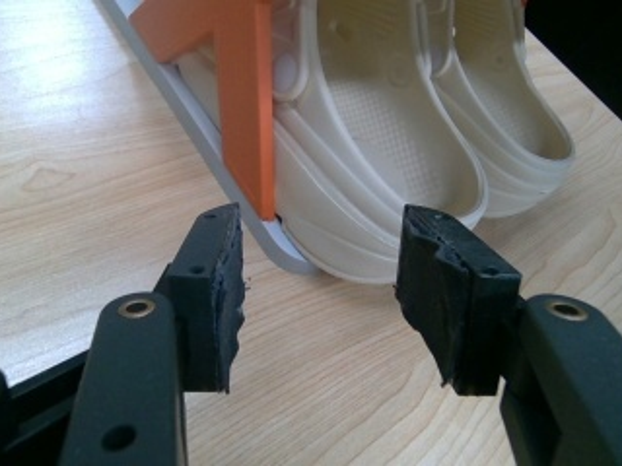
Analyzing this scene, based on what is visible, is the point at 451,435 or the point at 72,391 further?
the point at 451,435

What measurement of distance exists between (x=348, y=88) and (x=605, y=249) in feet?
0.84

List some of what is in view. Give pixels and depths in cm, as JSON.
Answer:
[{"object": "orange bracket", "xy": [251, 96], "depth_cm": 17.3}, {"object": "beige clogs", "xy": [393, 146], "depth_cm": 21.6}]

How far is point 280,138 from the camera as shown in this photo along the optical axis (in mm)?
182

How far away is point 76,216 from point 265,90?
95 millimetres

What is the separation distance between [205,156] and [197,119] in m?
0.02

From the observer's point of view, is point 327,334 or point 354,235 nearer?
point 354,235

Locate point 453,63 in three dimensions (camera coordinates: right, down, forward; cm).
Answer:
(7.8, -9.4, 23.8)

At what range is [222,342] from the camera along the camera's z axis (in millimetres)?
82

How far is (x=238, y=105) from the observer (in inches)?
7.15

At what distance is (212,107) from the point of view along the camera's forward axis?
0.21m

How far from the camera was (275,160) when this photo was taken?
0.612 ft

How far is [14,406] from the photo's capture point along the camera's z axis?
2.26 inches

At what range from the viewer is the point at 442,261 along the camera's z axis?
0.09 metres

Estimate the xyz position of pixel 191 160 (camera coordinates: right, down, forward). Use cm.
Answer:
(-6.2, -3.8, 21.4)

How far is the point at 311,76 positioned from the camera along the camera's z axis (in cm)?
17.1

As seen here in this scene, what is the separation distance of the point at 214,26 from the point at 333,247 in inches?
4.20

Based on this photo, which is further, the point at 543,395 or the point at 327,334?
the point at 327,334
